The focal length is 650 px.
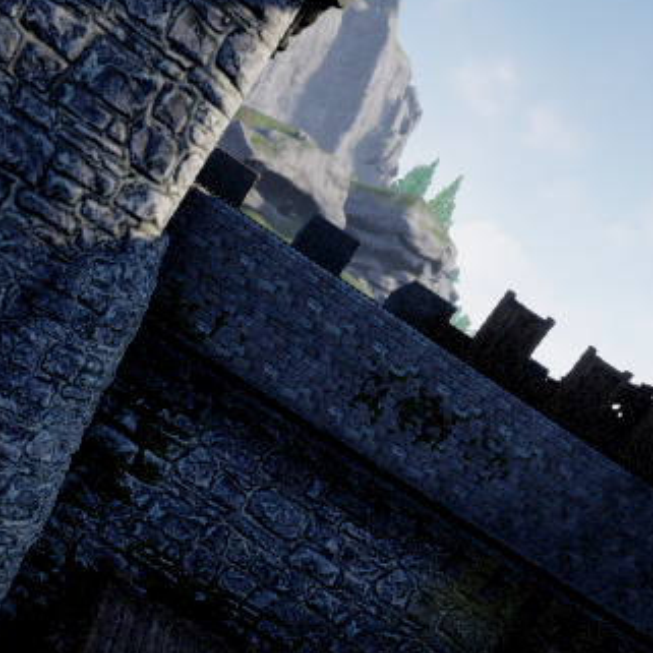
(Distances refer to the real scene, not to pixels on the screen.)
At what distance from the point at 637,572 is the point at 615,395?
11.9 feet

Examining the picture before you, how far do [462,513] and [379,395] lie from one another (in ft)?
9.86

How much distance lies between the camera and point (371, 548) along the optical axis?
545 inches

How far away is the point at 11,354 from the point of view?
32.2 ft

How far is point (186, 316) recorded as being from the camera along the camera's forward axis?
12010 mm

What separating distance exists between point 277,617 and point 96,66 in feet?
37.2

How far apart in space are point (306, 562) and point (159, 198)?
8217 millimetres

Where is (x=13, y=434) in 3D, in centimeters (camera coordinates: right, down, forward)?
(-506, 175, 985)

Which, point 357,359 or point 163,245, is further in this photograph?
point 357,359

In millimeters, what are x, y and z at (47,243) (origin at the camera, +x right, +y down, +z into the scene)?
(-4394, -1288, 9752)

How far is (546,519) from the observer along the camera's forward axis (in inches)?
537

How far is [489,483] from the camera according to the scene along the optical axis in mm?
13356

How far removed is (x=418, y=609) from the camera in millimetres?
14223

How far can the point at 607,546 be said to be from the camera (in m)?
13.9

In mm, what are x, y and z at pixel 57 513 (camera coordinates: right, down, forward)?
(-5633, 3932, 12857)

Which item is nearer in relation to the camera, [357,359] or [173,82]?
[173,82]

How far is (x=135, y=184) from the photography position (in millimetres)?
9890

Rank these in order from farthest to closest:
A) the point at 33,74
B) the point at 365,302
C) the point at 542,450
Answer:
the point at 542,450 > the point at 365,302 > the point at 33,74

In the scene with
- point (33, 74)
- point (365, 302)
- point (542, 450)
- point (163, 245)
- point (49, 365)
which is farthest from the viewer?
point (542, 450)

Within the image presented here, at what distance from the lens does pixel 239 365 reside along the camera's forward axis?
484 inches

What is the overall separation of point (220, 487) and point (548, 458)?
6539mm

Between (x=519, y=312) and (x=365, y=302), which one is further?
(x=519, y=312)

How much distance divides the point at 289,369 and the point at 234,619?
581cm
